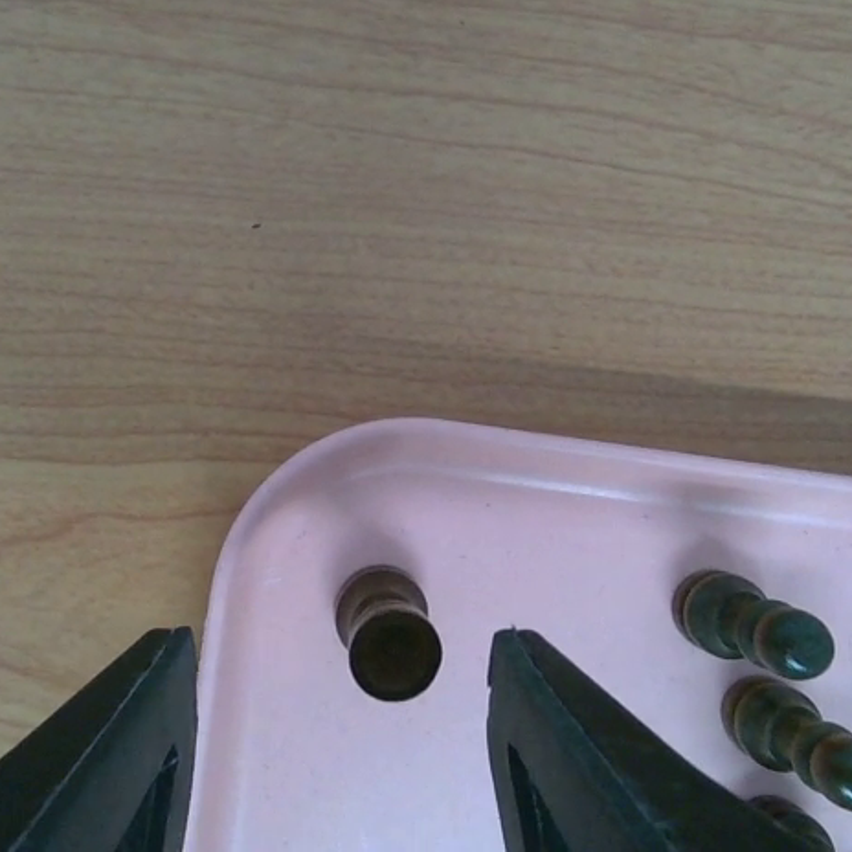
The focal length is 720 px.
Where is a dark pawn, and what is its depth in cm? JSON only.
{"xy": [724, 614], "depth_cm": 12.2}
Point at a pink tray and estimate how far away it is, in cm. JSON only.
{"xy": [560, 538], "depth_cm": 13.4}
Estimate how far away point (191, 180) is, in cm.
13.9
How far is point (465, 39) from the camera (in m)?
0.142
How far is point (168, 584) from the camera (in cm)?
13.4
